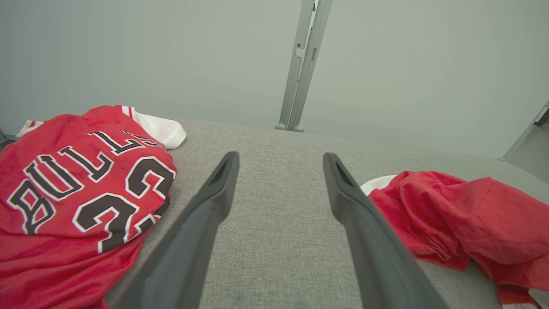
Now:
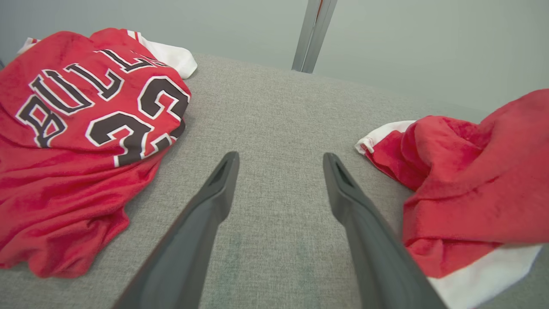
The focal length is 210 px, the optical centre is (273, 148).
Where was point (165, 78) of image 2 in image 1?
[153, 158]
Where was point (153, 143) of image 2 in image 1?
[137, 225]
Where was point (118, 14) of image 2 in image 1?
[117, 81]
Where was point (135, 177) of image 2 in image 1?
[118, 262]
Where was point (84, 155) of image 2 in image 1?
[70, 241]
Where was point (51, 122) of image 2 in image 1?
[41, 206]
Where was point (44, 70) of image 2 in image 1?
[39, 156]
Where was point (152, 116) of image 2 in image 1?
[138, 195]
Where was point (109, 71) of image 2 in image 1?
[100, 154]
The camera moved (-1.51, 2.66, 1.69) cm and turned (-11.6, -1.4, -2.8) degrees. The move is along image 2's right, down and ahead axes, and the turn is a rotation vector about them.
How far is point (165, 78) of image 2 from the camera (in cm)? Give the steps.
In image 1: (153, 158)
Lens distortion: small
With the camera's turn undone = (153, 158) rotated by (11.6, 1.4, 2.8) degrees = (159, 110)
Shift in y = 110 − 78 = 32 px
Pixels from centre = 110 − 148 = -38 px
Depth = (focal length × move down − pixels from centre × move ahead) / shift = (210 × 2.66 − (-38) × 1.69) / 32 = (558.6 − (-64.22)) / 32 = 622.82 / 32 = 19.5 cm
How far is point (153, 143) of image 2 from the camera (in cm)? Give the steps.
In image 1: (137, 225)
Lens distortion: small
With the camera's turn undone = (137, 225) rotated by (11.6, 1.4, 2.8) degrees = (148, 173)
Shift in y = 173 − 143 = 30 px
Pixels from centre = 173 − 148 = 25 px
Depth = (focal length × move down − pixels from centre × move ahead) / shift = (210 × 2.66 − 25 × 1.69) / 30 = (558.6 − 42.25) / 30 = 516.35 / 30 = 17.2 cm
